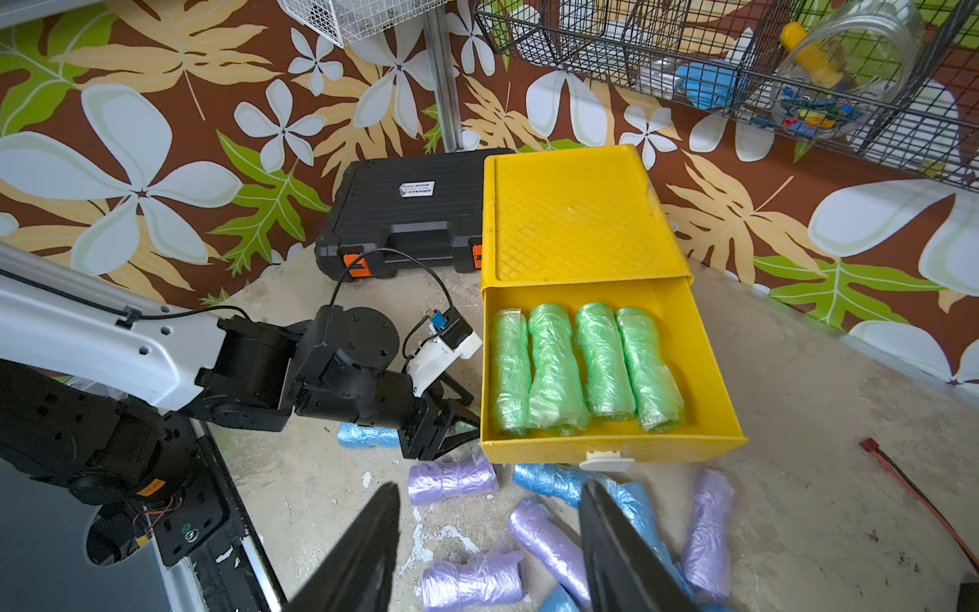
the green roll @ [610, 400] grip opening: 3cm
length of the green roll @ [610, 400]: 10cm
